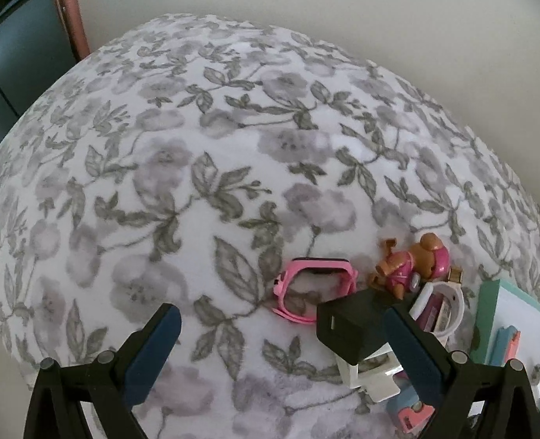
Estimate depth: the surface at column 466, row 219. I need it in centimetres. 22.1 centimetres
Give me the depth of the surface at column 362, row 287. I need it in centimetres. 18.5 centimetres
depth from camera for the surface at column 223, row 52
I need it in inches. 12.7 inches
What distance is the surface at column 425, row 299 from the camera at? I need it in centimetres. 15.5 centimetres
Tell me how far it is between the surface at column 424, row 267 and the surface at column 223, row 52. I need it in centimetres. 40.6 centimetres
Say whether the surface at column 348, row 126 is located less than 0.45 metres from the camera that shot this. yes
